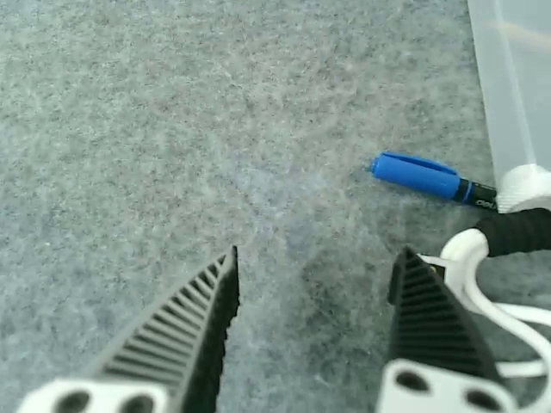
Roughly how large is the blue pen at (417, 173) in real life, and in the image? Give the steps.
Physical size: about 5.5 cm
Edges: (373, 161), (496, 196)
Size in pixels = sqrt((496 - 373)^2 + (196 - 161)^2) = 128 px
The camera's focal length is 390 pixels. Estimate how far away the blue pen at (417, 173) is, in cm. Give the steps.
Depth = focal length * physical size / size in pixels = 390 * 5.5 / 128 = 16.8 cm
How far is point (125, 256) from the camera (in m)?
0.185
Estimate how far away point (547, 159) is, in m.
0.174
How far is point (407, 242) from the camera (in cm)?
17.4
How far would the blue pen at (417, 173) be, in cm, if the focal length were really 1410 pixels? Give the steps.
Depth = focal length * physical size / size in pixels = 1410 * 5.5 / 128 = 60.6 cm
